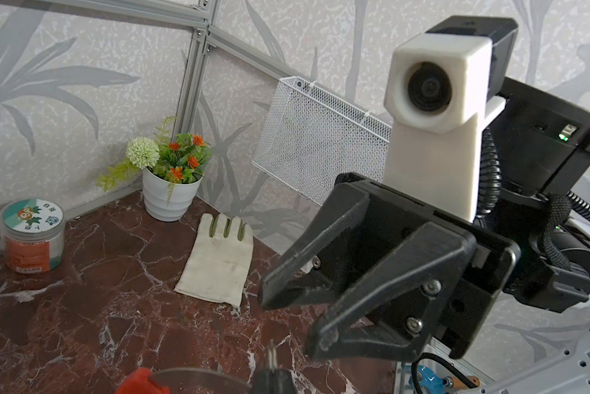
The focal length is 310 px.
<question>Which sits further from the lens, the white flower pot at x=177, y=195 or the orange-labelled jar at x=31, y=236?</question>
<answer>The white flower pot.</answer>
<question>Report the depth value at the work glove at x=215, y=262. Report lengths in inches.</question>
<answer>26 in.</answer>
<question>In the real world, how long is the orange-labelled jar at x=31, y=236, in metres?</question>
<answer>0.11 m.</answer>
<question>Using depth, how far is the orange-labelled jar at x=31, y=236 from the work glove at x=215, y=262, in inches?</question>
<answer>13 in.</answer>
